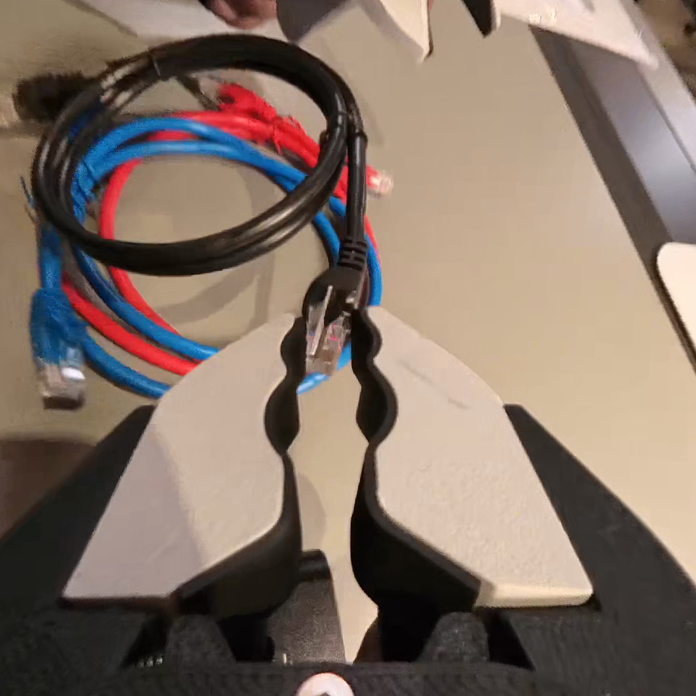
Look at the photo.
<question>What's the range from the camera to point [264, 29]? (Unit: inches)</question>
<answer>12.0</answer>
<question>i need the depth for point [556, 507]
(Unit: inches)</question>
<answer>3.0</answer>
<question>Determine whether point [526, 609] is located at a distance greater than 5 in from the camera. (Y/N)</question>
<answer>N</answer>
<question>Which is the more distant of point [580, 325] and point [55, 368]?</question>
<answer>point [580, 325]</answer>
